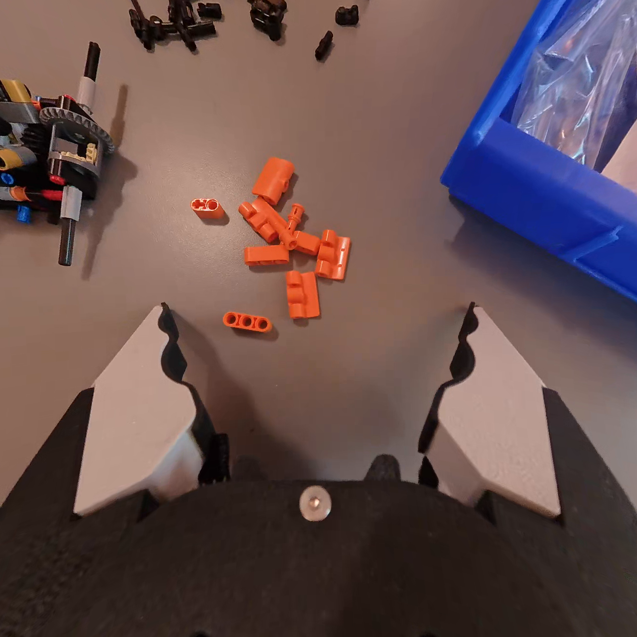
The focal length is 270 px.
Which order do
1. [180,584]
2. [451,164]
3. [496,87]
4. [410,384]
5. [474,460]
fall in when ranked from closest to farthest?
[180,584], [474,460], [496,87], [451,164], [410,384]

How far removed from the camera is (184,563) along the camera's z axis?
0.042 m

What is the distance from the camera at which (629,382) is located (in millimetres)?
135

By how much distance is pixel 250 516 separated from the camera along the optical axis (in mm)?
48

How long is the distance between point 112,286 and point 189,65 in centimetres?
14.3

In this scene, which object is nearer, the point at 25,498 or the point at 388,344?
the point at 25,498

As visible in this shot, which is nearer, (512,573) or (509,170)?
(512,573)

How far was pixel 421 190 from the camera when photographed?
15.2 centimetres

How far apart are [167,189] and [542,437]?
19.4 cm

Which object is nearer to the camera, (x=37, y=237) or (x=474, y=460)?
(x=474, y=460)

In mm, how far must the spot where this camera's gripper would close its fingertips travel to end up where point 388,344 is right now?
48

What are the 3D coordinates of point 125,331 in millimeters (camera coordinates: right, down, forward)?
(-101, 7, 140)

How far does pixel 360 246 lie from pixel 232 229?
0.235 ft

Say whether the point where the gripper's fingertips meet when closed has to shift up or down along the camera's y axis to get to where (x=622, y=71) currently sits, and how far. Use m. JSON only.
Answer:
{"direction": "up", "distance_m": 0.098}

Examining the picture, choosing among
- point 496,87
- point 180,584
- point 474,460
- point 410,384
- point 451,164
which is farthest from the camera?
point 410,384

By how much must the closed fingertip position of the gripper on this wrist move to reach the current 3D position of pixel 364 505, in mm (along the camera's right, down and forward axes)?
(8, 49, -103)

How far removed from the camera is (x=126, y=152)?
0.155 metres

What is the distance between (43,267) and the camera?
14.4 centimetres

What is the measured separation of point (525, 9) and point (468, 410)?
0.847ft

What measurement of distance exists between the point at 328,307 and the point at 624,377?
0.153m

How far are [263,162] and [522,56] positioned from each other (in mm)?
120

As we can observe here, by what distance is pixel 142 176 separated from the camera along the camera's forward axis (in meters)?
0.153

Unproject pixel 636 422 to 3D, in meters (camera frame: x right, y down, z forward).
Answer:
(0.157, 0.051, 0.132)

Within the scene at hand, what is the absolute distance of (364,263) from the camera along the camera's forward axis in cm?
14.5

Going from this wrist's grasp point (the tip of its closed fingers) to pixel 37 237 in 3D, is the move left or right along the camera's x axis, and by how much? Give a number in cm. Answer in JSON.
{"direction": "left", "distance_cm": 15.5}

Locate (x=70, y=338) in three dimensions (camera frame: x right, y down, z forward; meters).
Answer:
(-0.129, 0.010, 0.139)

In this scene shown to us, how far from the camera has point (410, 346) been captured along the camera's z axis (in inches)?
5.45
